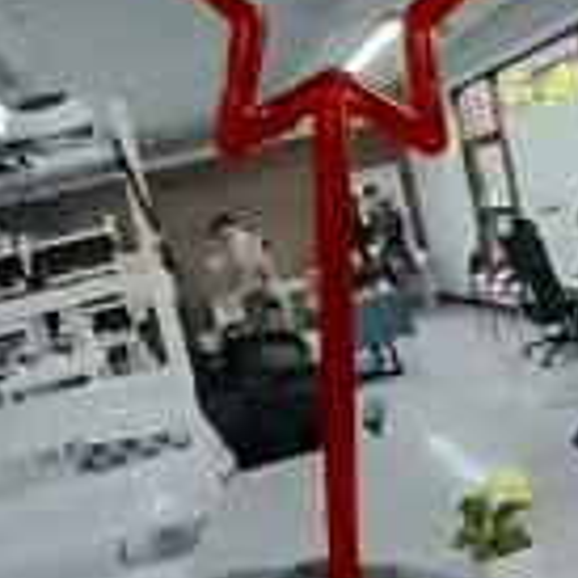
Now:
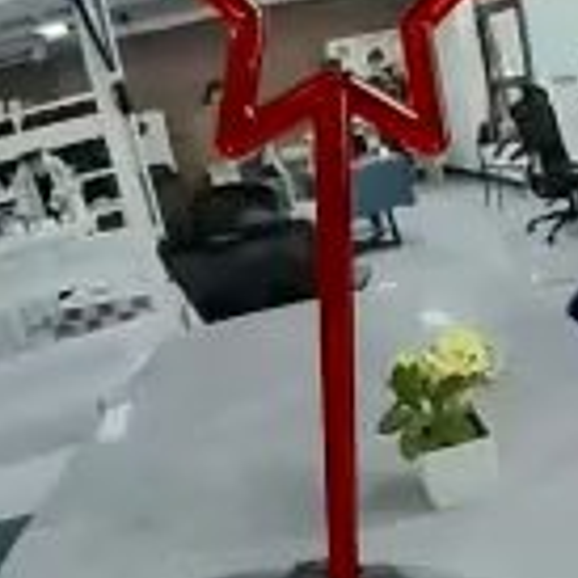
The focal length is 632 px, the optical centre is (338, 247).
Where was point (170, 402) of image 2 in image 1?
[255, 534]
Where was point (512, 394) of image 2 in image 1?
[541, 510]
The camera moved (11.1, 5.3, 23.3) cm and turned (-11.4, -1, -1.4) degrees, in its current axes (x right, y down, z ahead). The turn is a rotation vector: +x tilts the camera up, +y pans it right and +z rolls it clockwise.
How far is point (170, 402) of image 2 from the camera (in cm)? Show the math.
Match in image 1: (255, 534)
Lens distortion: too large to triangulate
Depth by eye: about 91.1 cm
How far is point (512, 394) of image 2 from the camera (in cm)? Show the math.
Match in image 1: (541, 510)
Lens distortion: too large to triangulate
Depth by eye: about 72.8 cm
